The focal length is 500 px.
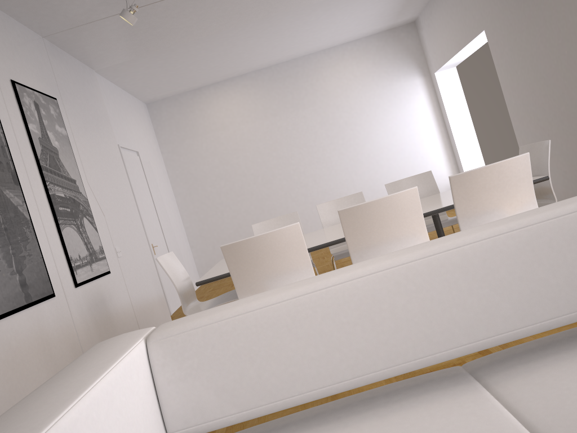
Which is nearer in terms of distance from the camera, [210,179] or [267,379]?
[267,379]

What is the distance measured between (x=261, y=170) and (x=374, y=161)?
2103mm

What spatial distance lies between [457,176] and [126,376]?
7.39 feet

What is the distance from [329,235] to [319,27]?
5.17m

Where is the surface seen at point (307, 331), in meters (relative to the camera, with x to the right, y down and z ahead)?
(0.04, 0.30, 1.19)

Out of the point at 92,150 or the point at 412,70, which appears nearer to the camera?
the point at 92,150

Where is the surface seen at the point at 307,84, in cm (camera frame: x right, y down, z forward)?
(35, -225, 922)

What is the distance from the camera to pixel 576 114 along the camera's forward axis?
524 centimetres

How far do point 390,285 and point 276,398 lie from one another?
1.24 ft

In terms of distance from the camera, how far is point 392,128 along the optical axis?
9234 mm

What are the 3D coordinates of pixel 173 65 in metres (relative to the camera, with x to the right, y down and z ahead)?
(-1.74, -2.13, 7.55)

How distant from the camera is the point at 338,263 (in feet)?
23.0

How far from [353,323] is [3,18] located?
175 inches

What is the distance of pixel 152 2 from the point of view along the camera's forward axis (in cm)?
496

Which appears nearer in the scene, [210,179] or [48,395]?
[48,395]

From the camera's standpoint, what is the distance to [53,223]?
4.06 metres

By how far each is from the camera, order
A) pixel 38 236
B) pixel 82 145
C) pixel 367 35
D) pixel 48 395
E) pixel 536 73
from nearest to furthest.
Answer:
1. pixel 48 395
2. pixel 38 236
3. pixel 82 145
4. pixel 536 73
5. pixel 367 35

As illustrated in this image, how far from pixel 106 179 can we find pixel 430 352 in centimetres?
503

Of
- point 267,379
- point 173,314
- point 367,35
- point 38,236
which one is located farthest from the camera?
point 367,35

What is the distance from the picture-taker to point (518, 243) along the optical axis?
119 cm

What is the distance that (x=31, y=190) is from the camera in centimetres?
387

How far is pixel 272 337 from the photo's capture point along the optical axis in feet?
3.91

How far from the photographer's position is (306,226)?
9.28m
